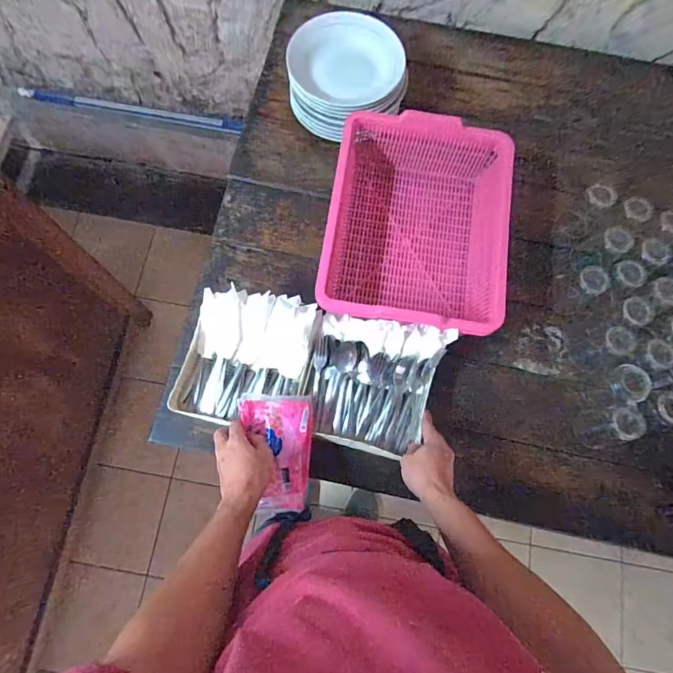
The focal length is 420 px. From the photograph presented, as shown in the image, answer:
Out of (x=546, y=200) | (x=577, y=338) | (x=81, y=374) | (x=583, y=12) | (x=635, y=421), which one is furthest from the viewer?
(x=81, y=374)

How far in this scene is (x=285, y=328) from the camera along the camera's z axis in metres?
0.703

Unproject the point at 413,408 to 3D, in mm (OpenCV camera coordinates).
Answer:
(129, 125, 717)

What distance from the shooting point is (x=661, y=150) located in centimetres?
106.2

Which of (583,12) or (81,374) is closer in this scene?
(583,12)

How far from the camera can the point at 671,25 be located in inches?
39.16

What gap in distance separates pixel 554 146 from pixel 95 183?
5.656 feet

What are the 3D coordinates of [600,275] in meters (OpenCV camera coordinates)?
(0.458, -0.104, 0.758)

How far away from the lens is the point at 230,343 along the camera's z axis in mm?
722

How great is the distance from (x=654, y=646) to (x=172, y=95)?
2386 millimetres

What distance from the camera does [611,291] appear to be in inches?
30.99

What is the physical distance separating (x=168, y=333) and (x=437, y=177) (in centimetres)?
116.5

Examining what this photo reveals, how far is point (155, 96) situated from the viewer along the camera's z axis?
1460 millimetres

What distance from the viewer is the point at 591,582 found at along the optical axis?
1.324m

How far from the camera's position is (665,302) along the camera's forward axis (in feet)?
2.522

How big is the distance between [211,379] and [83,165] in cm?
153.8

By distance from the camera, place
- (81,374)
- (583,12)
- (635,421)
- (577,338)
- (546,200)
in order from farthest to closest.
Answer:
(81,374), (583,12), (546,200), (577,338), (635,421)

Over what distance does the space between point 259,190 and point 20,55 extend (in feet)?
3.925

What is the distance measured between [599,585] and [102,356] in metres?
1.713

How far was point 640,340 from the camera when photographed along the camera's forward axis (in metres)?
0.742

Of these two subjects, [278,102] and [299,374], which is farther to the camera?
[278,102]

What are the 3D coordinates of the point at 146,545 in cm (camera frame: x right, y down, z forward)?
(-60.5, 66.4, 126.6)
